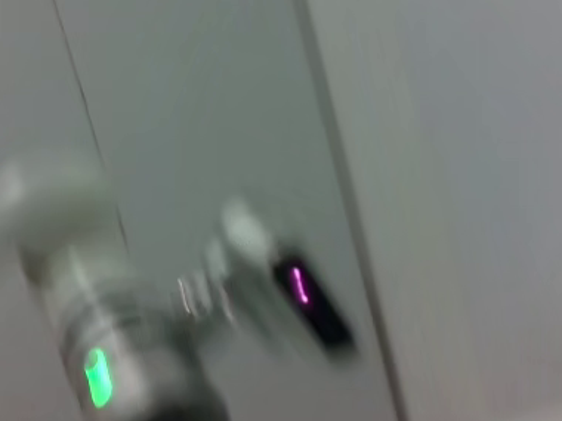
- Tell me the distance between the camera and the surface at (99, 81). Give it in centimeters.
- About 140 centimeters
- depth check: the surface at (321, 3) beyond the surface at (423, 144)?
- Yes
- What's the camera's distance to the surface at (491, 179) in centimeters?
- About 90 centimeters
